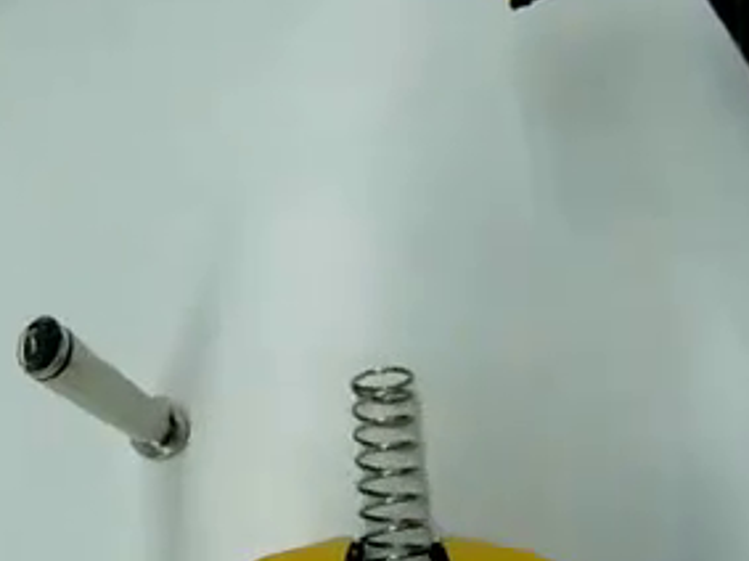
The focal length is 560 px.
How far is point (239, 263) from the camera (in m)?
0.167
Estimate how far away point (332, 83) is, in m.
0.206
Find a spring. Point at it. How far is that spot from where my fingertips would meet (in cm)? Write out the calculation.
Where the fingertips would meet: pixel (404, 543), depth ≈ 11.6 cm
Spring: pixel (393, 482), depth ≈ 13.3 cm
Ahead = object depth − fingertip depth = 13.3 − 11.6 = 1.7 cm
Right of the fingertips ≈ -0.3 cm
Down from the fingertips ≈ -0.9 cm
Straight-line distance = √(ahead² + right² + down²) = √(1.7² + (-0.3)² + (-0.9)²) = 1.9 cm
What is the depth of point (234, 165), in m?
0.187
